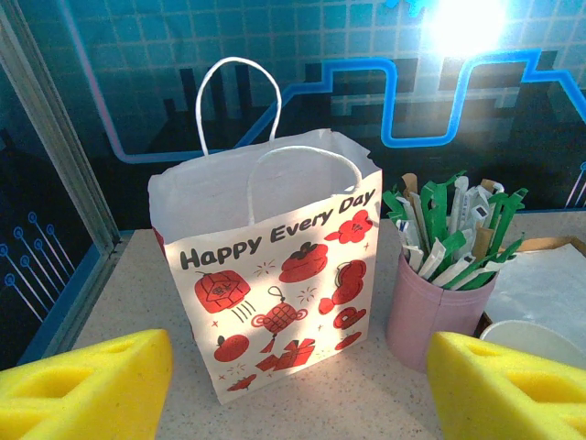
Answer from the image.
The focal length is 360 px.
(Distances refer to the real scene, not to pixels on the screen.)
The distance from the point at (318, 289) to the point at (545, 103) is 52 centimetres.
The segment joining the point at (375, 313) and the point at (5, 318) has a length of 52 centimetres.
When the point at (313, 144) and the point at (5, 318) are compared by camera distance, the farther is the point at (5, 318).
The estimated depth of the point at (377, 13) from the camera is 51 centimetres.
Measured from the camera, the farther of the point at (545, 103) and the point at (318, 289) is the point at (545, 103).
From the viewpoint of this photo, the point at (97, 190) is 66 centimetres away.
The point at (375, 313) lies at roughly 52 centimetres from the camera.
